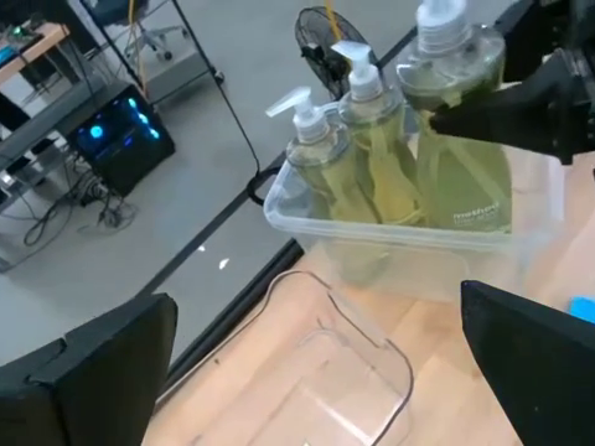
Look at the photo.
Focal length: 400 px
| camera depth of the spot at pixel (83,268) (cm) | 210 |
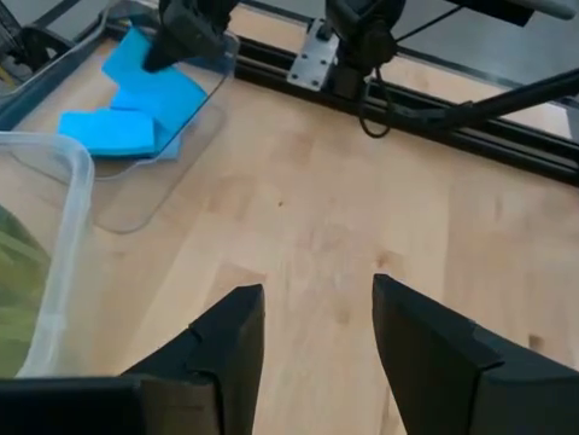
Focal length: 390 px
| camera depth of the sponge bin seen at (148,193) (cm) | 44 |
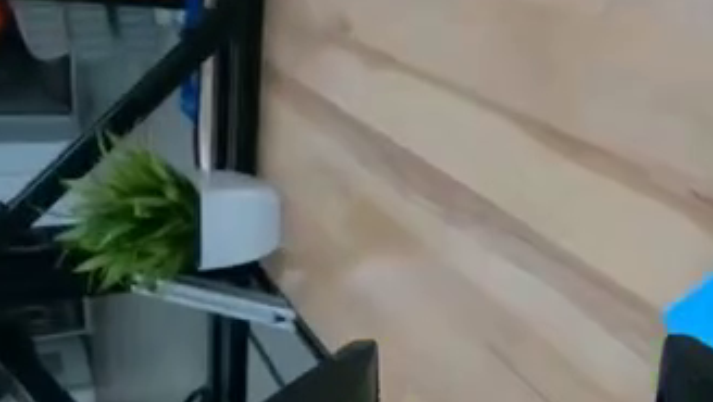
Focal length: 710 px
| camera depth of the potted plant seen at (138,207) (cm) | 54 |
